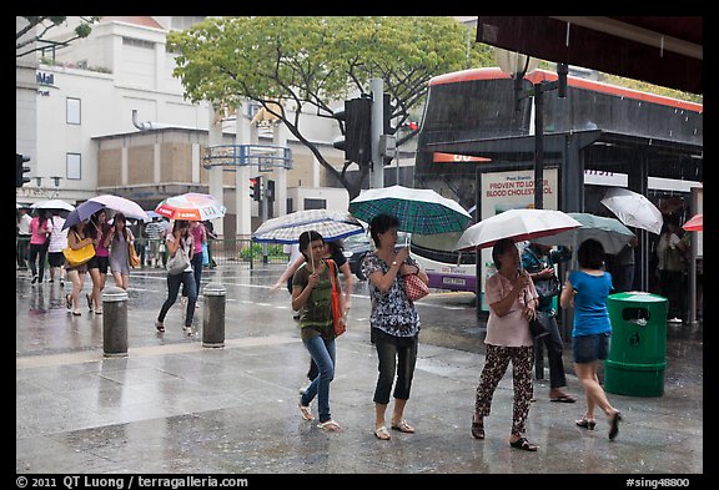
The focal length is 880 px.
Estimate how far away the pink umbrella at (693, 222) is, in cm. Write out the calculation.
Endpoints: (682, 226), (702, 226)
True size ≈ 27.9 cm
Apparent size = 702 − 682 = 20 px
Distance = focal length × true size ÷ apparent size = 880 × 27.9 ÷ 20 = 1227.6 cm
